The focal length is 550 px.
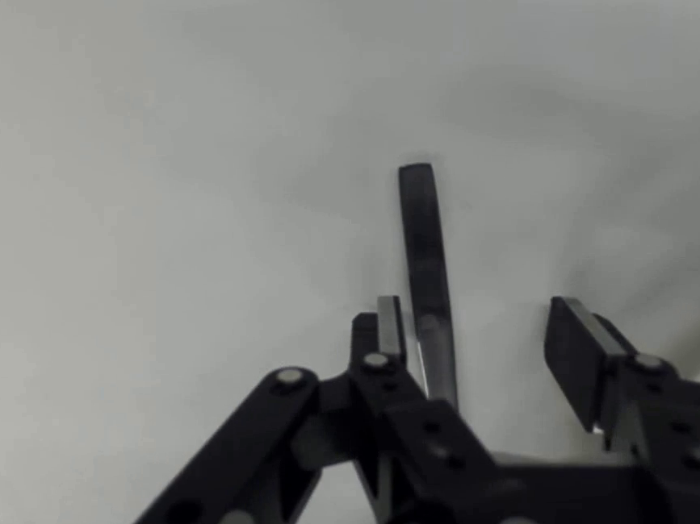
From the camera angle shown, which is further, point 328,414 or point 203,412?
point 203,412

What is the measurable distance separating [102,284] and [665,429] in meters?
0.160

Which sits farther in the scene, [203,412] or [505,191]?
[203,412]

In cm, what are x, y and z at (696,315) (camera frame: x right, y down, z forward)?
(10.5, 1.6, 16.4)

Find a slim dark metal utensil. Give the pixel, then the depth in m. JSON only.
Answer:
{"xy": [426, 249], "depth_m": 0.166}

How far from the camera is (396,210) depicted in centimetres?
16.6

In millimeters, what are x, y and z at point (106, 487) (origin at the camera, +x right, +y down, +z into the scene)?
(-86, 80, 198)

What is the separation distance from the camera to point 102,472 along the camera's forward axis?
0.197 meters

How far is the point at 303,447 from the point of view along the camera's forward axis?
0.111 meters

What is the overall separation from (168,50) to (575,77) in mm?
115

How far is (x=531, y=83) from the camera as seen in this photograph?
0.154 m

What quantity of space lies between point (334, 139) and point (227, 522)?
111mm

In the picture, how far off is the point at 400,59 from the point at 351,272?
6.4 cm

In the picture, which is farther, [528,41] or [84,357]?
[84,357]

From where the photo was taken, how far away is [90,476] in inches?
7.77

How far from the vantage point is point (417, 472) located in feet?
0.273

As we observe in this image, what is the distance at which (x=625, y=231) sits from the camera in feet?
0.529

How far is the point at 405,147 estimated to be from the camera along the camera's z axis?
0.161 m
